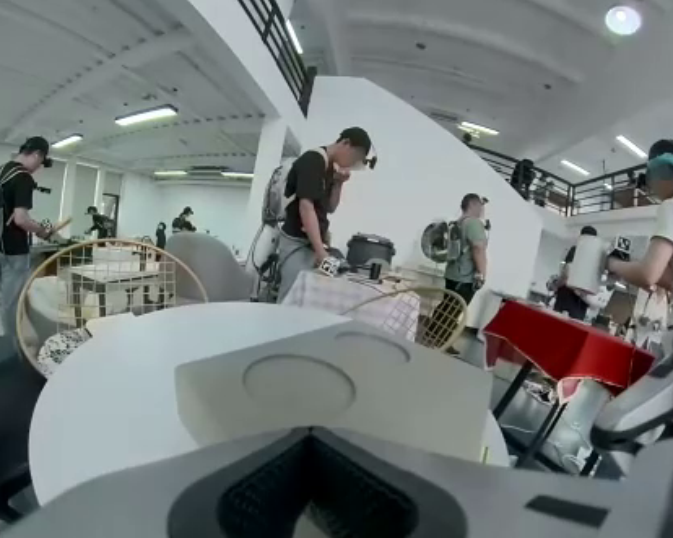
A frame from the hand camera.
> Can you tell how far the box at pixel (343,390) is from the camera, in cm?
16 cm.
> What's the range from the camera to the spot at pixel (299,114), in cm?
343 cm.
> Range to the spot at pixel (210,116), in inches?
131 in.
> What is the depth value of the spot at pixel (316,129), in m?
3.73 m.
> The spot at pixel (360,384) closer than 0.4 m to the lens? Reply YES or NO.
YES.
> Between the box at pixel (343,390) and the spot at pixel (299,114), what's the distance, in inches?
161 in.
